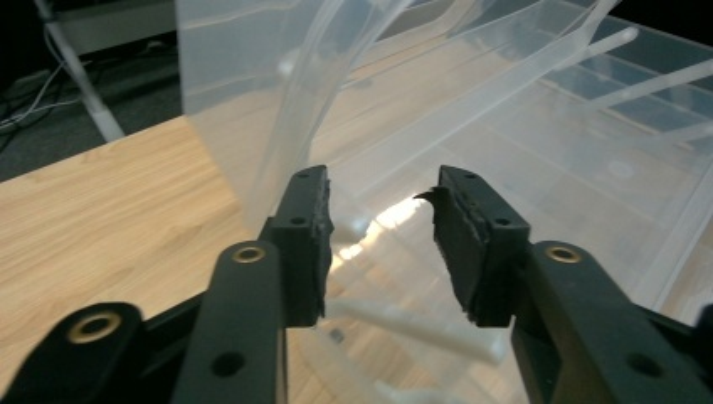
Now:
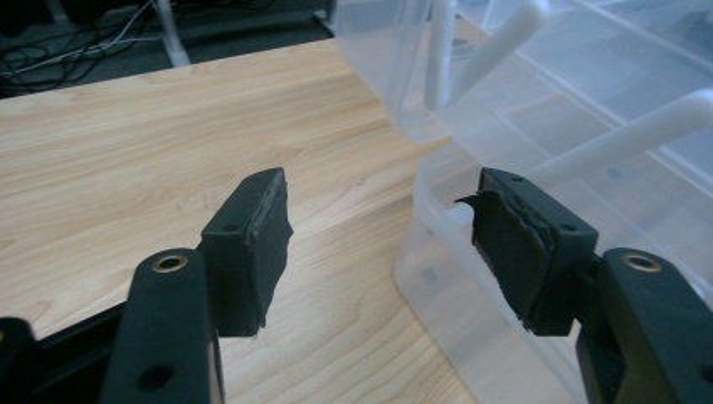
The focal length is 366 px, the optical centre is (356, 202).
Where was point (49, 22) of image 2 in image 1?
out of view
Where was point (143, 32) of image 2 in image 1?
[60, 97]
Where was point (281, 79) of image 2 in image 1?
[178, 152]
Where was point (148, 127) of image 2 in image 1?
[35, 233]
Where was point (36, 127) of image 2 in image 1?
out of view
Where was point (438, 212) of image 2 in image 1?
hidden
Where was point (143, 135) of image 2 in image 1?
[30, 244]
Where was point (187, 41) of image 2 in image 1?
[110, 98]
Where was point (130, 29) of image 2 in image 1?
[45, 95]
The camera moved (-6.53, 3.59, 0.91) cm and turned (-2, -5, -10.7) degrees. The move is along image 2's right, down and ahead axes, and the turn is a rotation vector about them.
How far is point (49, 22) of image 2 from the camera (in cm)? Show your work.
Same point in image 1: out of view, so can't triangulate
Depth ≈ 160.2 cm
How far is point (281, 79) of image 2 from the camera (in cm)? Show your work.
Same point in image 1: (178, 152)
Lens distortion: small
Without the rotation = (178, 152) rotated by (2, 5, 10.7) degrees = (228, 113)
Disparity in x = 228 - 281 = -53 px
Pixels from centre = 228 - 356 = -128 px
Depth = (focal length × move right - pixels from centre × move ahead) / disparity = (366 × (-6.53) - (-128) × 0.91) / (-53) = (-2389.98 - (-116.48)) / (-53) = -2273.5 / (-53) = 42.9 cm
